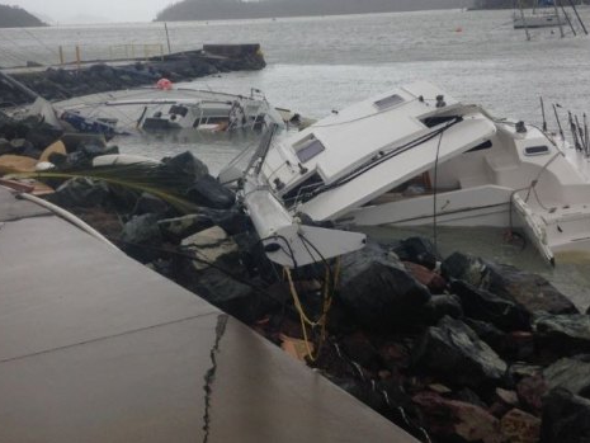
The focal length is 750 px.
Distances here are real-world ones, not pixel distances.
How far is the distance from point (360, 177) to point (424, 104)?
7.00ft

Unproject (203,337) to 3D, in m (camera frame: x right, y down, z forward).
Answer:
(-0.51, 0.65, 4.23)

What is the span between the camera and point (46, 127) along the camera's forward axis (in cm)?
1559

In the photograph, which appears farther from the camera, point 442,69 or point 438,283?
point 442,69

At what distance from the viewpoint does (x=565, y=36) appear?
72338 mm

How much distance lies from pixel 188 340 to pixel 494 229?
8.55 meters

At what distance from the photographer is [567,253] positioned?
35.4ft

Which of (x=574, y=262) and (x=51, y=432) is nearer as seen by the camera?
(x=51, y=432)

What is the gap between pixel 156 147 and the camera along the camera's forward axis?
22437 millimetres

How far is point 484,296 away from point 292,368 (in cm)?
351

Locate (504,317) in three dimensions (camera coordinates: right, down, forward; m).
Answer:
(1.88, 0.87, 6.82)

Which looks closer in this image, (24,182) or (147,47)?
(24,182)

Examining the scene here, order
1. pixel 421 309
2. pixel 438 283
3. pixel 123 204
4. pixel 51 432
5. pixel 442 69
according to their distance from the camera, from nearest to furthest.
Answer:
pixel 51 432 < pixel 421 309 < pixel 438 283 < pixel 123 204 < pixel 442 69

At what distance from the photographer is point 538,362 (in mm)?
6223

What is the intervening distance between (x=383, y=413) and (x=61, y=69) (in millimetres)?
37823

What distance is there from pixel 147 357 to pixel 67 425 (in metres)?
0.75

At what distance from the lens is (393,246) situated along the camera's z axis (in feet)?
30.2

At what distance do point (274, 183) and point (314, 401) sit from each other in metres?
8.31

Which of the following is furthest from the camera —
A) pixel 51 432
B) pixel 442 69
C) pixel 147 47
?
pixel 147 47

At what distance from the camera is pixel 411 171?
11.1m

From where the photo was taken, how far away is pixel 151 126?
81.0 feet

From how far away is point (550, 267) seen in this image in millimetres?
10582

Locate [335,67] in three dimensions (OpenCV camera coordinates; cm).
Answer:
(286, -1082, 5321)
